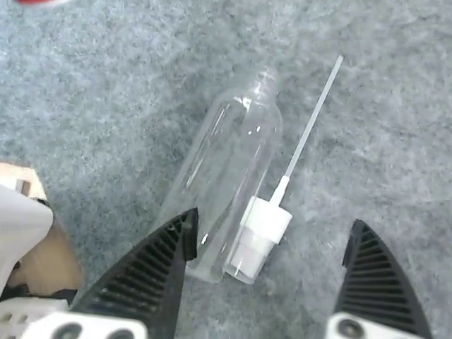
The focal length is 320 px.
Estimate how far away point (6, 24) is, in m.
0.19
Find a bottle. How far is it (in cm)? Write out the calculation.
Position in the image: (222, 173)
Edge pixels: (187, 153), (260, 184)
Apparent size = √((260 − 187)² + (184 − 153)²) = 79 px
Actual size ≈ 4.5 cm
Depth = focal length × actual size / apparent size = 320 × 4.5 / 79 = 18.2 cm
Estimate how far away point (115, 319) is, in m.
0.08
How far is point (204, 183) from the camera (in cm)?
17.8
